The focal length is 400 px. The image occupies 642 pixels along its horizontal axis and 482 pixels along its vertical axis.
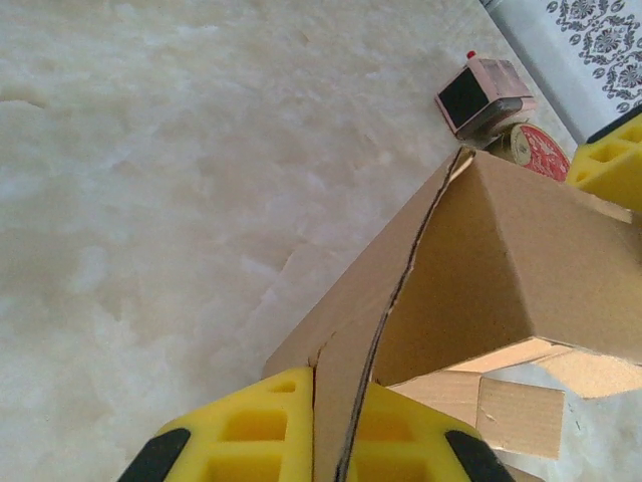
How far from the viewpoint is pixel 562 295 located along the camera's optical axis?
0.089 m

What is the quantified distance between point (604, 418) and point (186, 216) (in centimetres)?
38.6

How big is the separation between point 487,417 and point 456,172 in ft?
0.335

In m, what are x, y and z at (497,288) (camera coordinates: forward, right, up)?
(0.089, 0.042, -0.010)

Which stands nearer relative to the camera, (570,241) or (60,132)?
(570,241)

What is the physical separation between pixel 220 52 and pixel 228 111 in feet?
0.179

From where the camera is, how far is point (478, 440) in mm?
61

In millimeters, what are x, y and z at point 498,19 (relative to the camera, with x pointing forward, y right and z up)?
(626, 295, 360)

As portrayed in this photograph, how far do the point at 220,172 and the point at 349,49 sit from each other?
20.3cm

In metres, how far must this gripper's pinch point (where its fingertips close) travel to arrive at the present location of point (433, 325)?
0.038

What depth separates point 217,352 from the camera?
0.213 m

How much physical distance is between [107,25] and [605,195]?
0.298 metres

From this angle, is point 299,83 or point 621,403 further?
point 621,403

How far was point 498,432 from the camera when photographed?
147mm

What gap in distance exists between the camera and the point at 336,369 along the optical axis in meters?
0.082

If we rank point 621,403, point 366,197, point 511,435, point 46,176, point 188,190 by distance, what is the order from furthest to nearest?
point 621,403 → point 366,197 → point 188,190 → point 46,176 → point 511,435

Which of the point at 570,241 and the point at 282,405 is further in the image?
the point at 570,241

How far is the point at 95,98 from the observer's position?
0.235 m

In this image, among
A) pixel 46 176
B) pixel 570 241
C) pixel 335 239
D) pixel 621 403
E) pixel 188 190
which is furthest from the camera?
pixel 621 403

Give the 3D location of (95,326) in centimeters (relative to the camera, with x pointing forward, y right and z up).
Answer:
(19.1, -10.6, -4.0)

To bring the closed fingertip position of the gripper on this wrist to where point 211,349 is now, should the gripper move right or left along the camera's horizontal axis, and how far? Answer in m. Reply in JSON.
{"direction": "left", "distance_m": 0.056}

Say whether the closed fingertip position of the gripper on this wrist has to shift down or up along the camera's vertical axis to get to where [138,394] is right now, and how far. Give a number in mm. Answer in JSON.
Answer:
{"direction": "down", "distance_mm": 38}

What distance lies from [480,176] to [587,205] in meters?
0.043

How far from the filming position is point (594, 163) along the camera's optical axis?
15.2 centimetres

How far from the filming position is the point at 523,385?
15.1 centimetres

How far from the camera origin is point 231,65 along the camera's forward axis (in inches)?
11.62

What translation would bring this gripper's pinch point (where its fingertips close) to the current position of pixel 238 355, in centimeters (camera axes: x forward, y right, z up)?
(12.4, -4.3, -2.7)
